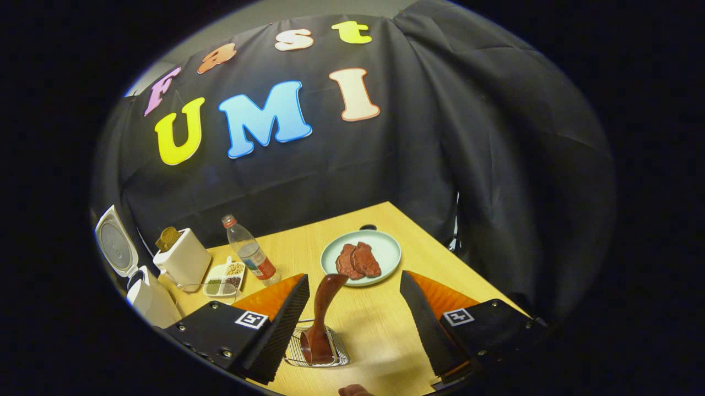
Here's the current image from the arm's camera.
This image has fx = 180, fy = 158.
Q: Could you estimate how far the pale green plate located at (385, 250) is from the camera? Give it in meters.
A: About 0.432 meters.
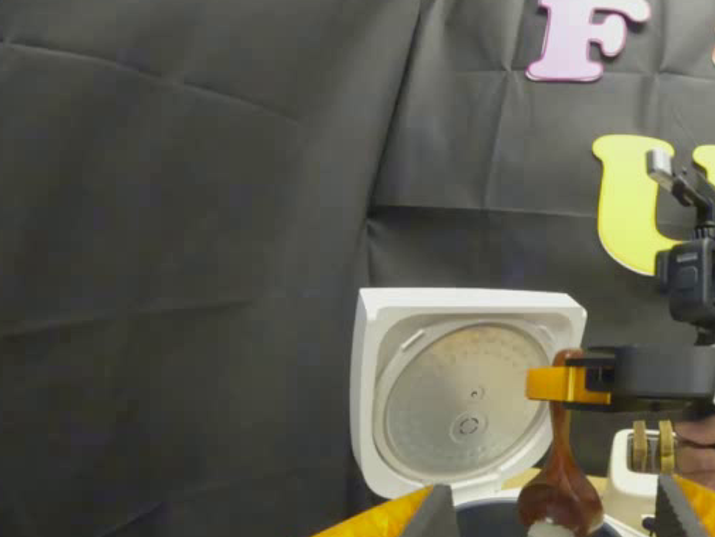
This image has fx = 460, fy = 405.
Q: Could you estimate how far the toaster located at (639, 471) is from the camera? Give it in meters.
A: About 0.465 meters.
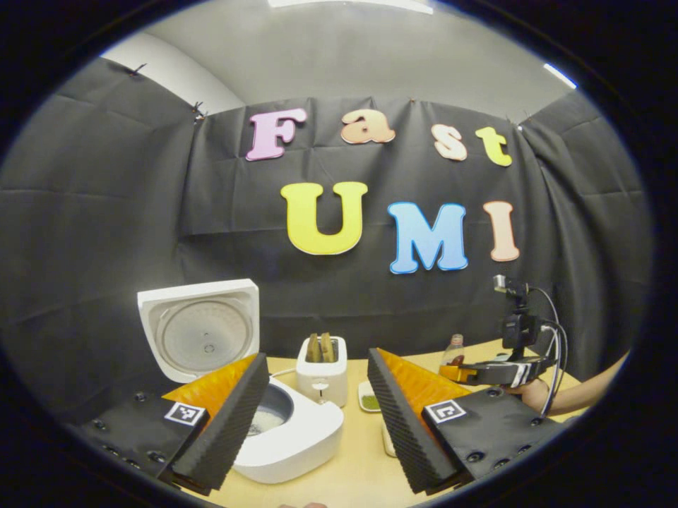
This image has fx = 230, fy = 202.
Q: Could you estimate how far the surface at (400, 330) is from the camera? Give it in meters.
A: About 0.908 meters.
